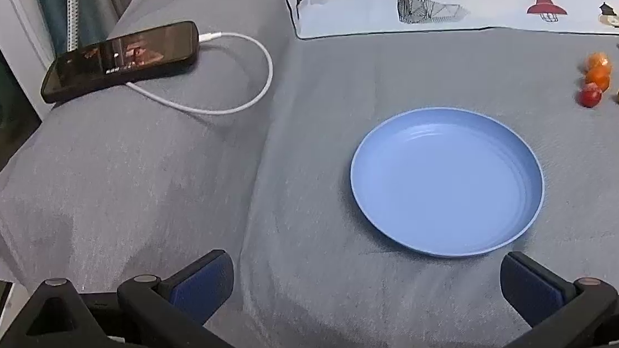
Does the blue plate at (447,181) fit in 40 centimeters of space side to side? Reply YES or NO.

YES

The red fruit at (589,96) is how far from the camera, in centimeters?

49.9

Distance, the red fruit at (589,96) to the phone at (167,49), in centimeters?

51.1

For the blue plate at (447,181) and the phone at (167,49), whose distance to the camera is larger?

blue plate

